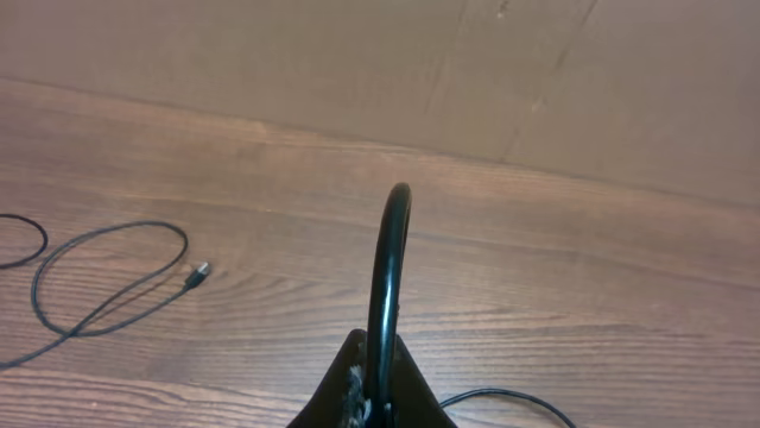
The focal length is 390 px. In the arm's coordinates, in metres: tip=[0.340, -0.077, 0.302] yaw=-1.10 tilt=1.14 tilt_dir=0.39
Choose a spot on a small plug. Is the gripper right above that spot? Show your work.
Small plug: at (198, 275)
Spot straight below the gripper: (376, 351)
Offset right in the image ~ -0.142 m
Offset up in the image ~ 0.173 m
Image right, in the arm's axes = (cos(yaw), sin(yaw)) = (cos(-1.10), sin(-1.10)) = (0.454, -0.891)
Image up, in the arm's axes = (-sin(yaw), cos(yaw)) = (0.891, 0.454)
Move = offset right * image right + offset up * image up = -0.142 * (0.454, -0.891) + 0.173 * (0.891, 0.454) = (0.090, 0.205) m
Goal = tip + move = (0.340, -0.077) + (0.090, 0.205) = (0.430, 0.128) m
Distance to move = sqrt(0.090**2 + 0.205**2) = 0.224 m
Lined up (within 0.02 m)? 0.224 >= 0.02, so no
